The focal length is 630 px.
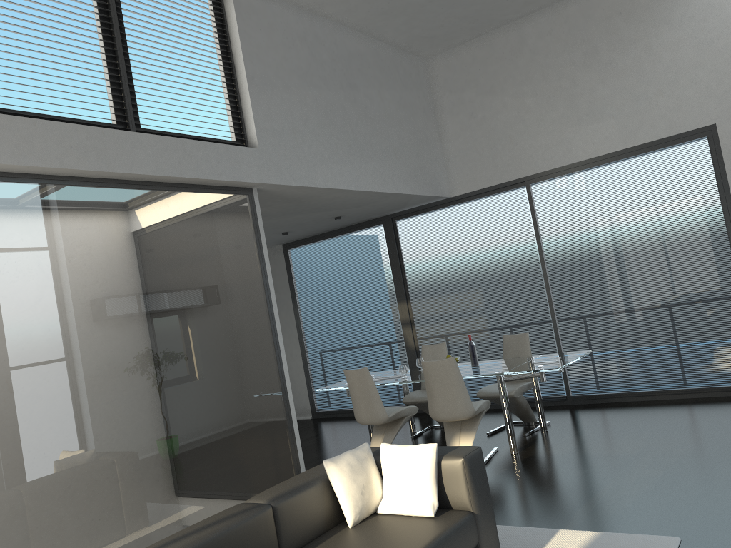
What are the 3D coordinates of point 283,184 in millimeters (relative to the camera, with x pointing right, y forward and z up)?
(-712, 5513, 780)

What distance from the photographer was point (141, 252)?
4.43 m

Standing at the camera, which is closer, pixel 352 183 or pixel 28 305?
pixel 28 305

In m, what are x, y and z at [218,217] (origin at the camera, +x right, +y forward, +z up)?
(-1.17, 5.06, 0.45)

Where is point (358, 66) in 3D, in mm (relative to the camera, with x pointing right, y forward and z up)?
(-73, 6813, 2239)

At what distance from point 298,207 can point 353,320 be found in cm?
271

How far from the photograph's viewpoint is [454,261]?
26.5 ft

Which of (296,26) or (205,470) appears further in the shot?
(296,26)

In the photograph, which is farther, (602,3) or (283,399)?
(602,3)

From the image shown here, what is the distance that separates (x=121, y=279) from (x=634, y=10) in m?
5.78

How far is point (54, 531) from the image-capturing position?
364 cm

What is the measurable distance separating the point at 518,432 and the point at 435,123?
3.91 m

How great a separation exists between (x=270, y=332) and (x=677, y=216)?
4.34 metres

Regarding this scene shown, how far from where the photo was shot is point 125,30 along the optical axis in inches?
184

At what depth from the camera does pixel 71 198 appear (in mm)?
4081

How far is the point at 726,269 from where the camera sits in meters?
6.29

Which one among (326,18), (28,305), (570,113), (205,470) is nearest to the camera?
(28,305)

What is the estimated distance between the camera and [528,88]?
735 cm

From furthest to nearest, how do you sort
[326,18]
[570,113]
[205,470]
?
[570,113] > [326,18] > [205,470]

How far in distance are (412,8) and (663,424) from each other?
15.6 ft

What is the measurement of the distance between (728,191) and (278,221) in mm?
4773

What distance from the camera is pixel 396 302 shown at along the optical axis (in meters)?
8.62

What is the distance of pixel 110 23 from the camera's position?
177 inches
